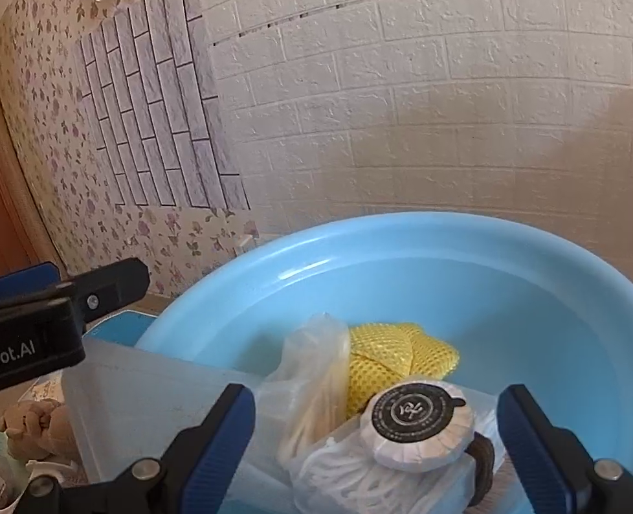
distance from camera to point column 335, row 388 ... 0.15 metres.
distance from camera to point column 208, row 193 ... 1.00 metres.
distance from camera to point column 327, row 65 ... 0.66 metres.
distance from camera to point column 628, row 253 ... 0.53 metres.
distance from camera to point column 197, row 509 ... 0.07 metres.
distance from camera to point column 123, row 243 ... 1.39 metres.
